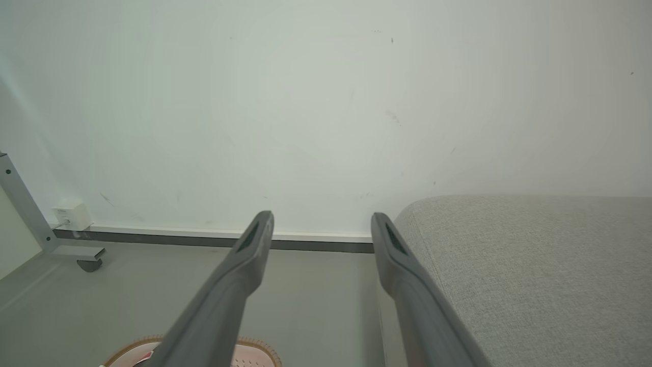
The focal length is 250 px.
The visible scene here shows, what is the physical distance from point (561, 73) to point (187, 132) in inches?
36.45

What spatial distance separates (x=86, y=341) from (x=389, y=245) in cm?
82.8

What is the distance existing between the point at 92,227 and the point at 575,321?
48.75 inches

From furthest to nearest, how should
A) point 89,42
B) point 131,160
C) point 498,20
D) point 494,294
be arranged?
point 131,160
point 89,42
point 498,20
point 494,294

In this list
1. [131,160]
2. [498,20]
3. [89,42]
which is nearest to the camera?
[498,20]

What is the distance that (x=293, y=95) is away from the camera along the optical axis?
0.60m

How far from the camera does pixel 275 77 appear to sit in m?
0.58

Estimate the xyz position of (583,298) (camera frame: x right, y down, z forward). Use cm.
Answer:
(25.0, 9.2, 22.2)

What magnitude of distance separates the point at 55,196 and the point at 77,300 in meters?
0.41

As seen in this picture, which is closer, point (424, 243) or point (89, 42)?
point (424, 243)

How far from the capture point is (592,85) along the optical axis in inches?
20.64

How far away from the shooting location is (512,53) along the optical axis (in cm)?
51.5

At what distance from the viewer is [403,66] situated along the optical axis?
1.803ft

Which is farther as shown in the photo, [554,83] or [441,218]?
[554,83]

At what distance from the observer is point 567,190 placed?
0.65 m

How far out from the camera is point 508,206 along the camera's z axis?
1.231 ft

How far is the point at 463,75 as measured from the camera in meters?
0.55

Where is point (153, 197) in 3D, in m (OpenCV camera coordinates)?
(-0.552, -0.019, 0.785)

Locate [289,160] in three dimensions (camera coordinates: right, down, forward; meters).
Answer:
(-0.099, -0.117, 0.686)

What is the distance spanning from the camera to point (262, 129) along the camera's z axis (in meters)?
0.65

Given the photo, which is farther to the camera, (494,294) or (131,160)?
(131,160)

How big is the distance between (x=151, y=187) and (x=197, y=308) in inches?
34.26

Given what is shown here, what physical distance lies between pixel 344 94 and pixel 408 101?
0.15m
